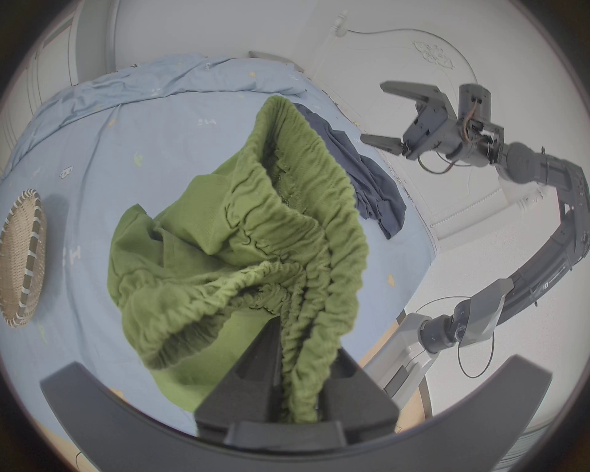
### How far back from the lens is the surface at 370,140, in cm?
20.8 cm

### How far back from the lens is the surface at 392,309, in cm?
34.2 cm

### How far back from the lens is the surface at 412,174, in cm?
60.7 cm

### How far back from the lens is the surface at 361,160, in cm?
50.4 cm

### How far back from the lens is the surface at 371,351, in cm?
28.0 cm

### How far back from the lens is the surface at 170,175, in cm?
25.3 cm

